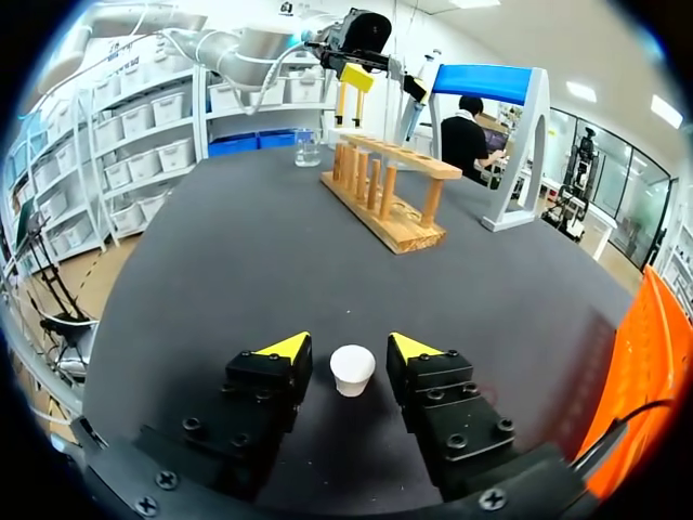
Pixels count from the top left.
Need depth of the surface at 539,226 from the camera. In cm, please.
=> 31.7 centimeters
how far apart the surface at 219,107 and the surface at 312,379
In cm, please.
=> 198.4 centimeters
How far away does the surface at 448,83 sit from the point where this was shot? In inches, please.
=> 12.7 inches
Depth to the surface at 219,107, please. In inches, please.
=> 51.5 inches
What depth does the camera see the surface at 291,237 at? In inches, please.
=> 9.2 inches
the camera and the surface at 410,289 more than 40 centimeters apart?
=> no
